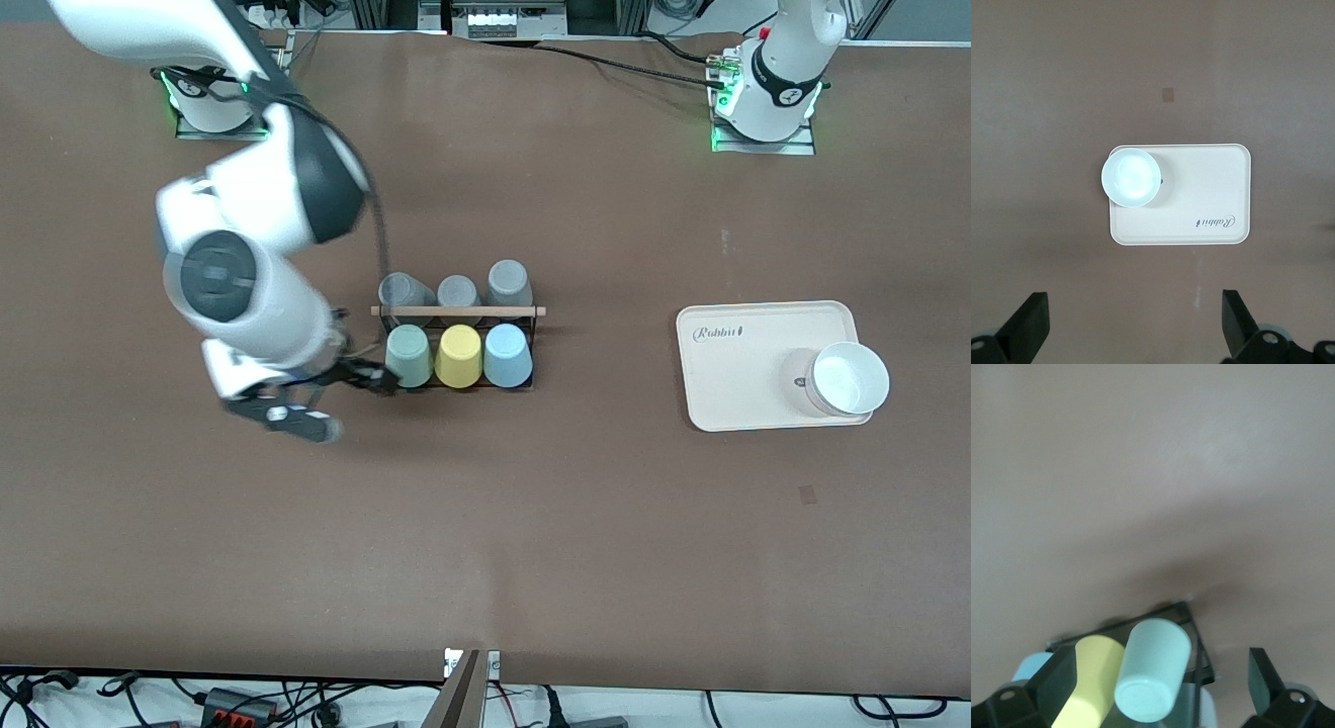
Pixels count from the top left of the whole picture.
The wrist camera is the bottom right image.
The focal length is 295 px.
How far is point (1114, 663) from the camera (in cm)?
31.9
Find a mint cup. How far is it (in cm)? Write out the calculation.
Location: (1155, 668)
Opposite edges: (1121, 662), (1183, 680)
Span in pixels = sqrt((1183 - 1121)^2 + (680 - 662)^2) = 65 px
Actual span: about 6.2 cm
Depth = focal length * actual span / span in pixels = 295 * 6.2 / 65 = 28.1 cm
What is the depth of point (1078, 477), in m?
0.390
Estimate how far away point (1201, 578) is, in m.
0.410
